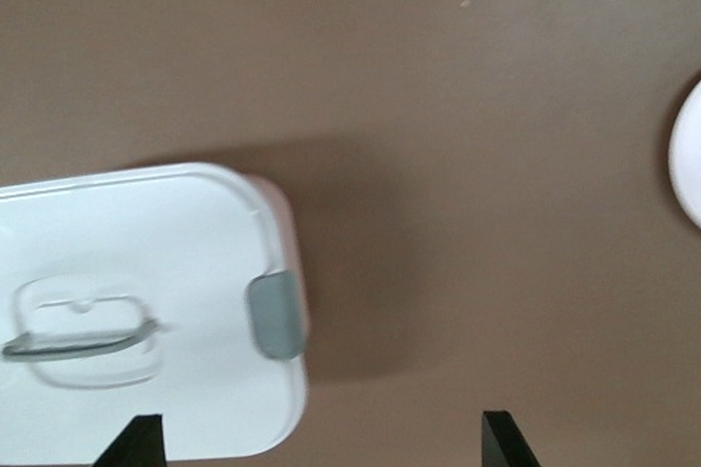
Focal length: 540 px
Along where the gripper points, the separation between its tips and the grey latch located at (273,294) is 231 millimeters.
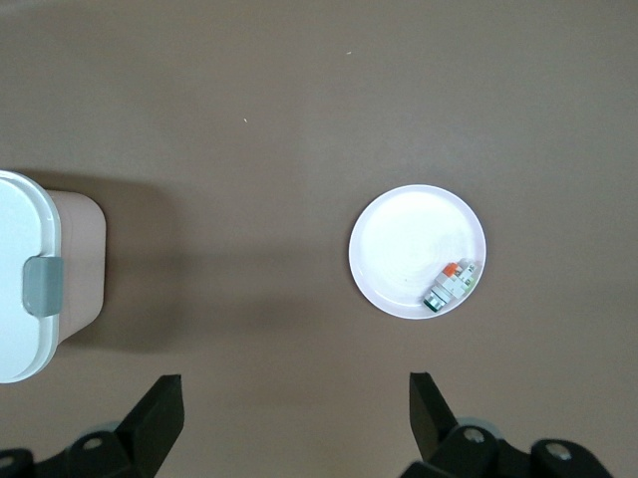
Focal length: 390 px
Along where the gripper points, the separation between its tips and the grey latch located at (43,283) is 247 millimeters.
